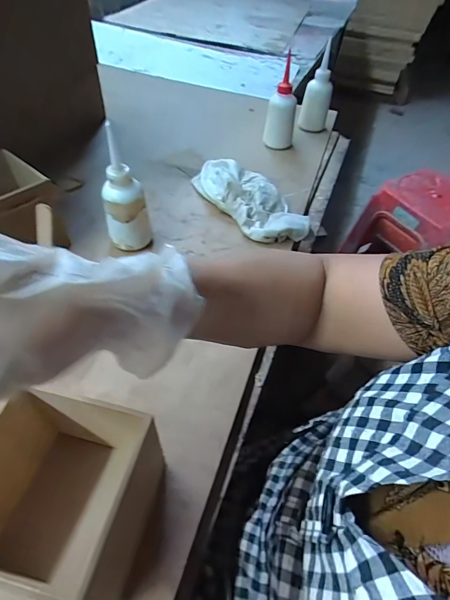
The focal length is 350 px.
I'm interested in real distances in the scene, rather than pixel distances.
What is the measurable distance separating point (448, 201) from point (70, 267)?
46.19 inches

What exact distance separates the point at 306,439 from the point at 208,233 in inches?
13.01

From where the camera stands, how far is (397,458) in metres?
0.183

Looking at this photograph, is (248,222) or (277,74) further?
(277,74)

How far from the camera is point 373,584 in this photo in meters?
0.153

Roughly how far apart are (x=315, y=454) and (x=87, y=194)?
1.758ft

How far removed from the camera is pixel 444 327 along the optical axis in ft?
0.745

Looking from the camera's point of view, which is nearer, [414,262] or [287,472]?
[414,262]

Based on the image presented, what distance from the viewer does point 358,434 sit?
0.226 metres

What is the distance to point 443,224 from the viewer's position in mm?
945

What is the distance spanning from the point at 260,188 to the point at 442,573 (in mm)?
514

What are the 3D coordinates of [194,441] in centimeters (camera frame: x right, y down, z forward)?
(-3.0, 14.1, 34.9)

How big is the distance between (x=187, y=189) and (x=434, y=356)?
0.512 meters

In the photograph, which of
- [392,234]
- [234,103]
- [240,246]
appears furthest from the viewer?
[392,234]

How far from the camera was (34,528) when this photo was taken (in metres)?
0.292

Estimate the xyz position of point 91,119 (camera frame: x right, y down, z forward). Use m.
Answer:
(-0.288, -0.390, 0.760)

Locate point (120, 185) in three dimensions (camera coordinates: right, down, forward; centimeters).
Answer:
(-13.6, -15.0, 45.9)

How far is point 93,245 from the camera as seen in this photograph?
1.749ft

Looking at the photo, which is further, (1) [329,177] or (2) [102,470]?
(1) [329,177]

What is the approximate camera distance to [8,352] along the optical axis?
127 mm

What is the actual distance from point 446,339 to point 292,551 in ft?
0.631

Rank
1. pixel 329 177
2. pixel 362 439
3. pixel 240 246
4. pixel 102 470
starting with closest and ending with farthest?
pixel 362 439, pixel 102 470, pixel 240 246, pixel 329 177

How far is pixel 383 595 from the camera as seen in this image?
148mm
